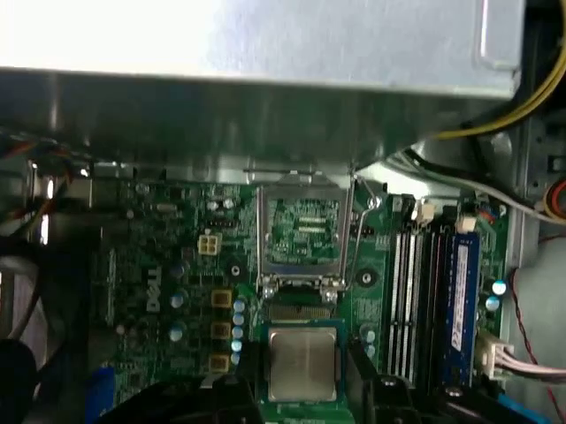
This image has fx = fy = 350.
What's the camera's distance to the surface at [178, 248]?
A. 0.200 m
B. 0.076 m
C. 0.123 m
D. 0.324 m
A
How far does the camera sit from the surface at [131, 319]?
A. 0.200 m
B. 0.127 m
A
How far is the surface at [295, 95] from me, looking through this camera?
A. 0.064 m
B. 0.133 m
A
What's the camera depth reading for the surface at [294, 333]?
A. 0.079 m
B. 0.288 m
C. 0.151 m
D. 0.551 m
C
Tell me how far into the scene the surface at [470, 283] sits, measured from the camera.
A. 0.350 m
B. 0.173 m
B
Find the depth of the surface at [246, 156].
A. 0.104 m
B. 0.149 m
B
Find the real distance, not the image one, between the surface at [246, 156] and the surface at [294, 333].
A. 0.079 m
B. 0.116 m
A
